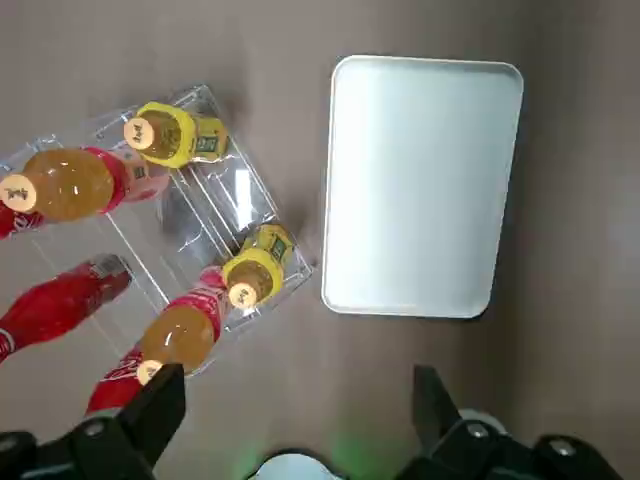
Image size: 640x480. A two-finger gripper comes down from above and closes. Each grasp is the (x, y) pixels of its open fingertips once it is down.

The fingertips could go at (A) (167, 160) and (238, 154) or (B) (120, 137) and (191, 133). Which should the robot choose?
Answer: B

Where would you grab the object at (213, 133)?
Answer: [[159, 92], [160, 177]]

